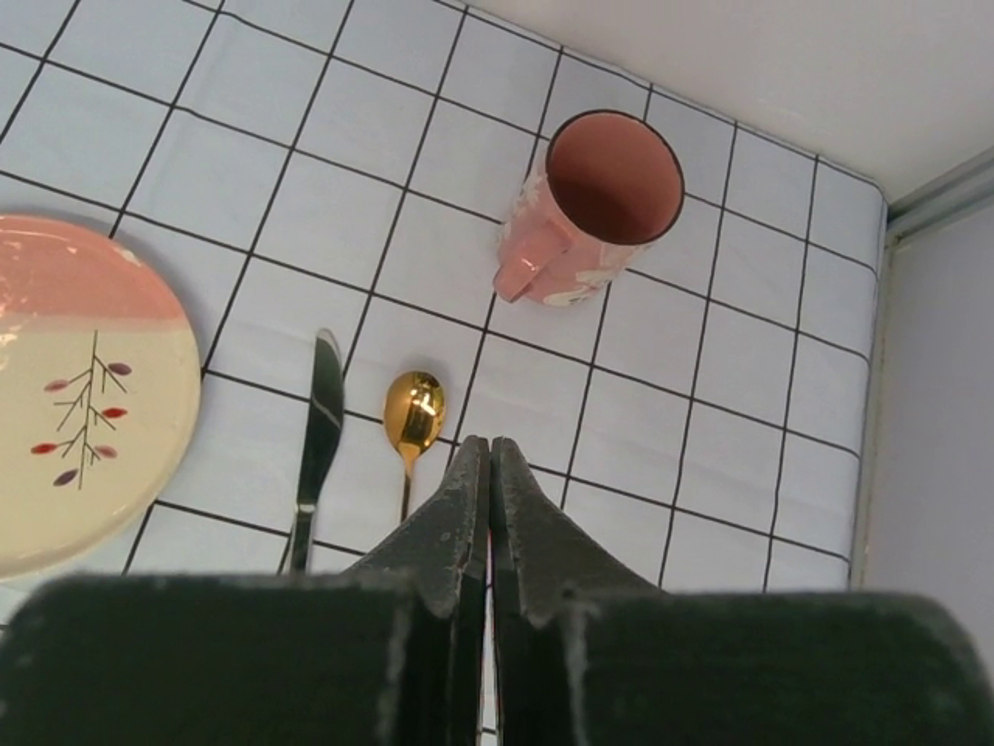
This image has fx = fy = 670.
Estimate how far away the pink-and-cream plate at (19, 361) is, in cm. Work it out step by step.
True size ≈ 20.6 cm
Edges: (17, 216), (17, 574)
Size in pixels = 574 - 216 = 358 px
Distance = focal length × true size / size in pixels = 670 × 20.6 / 358 = 38.6 cm
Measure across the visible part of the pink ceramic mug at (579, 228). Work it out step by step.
True size ≈ 13.1 cm
Edges: (532, 299), (649, 127)
Size in pixels = √((649 - 532)² + (299 - 127)²) = 208 px
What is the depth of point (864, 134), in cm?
55.9
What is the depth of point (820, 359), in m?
0.538
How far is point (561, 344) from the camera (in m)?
0.481
